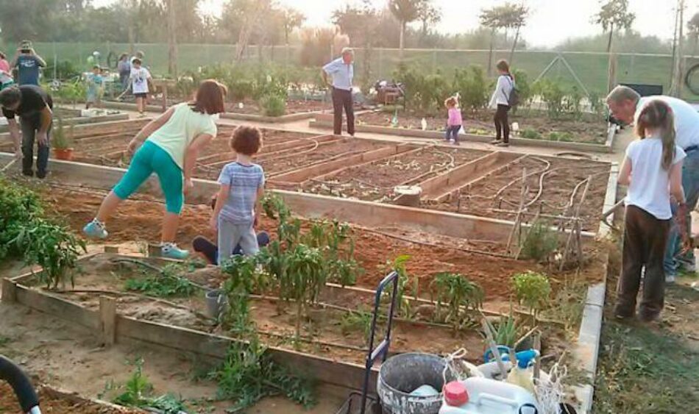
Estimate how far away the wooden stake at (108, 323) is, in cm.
428.9
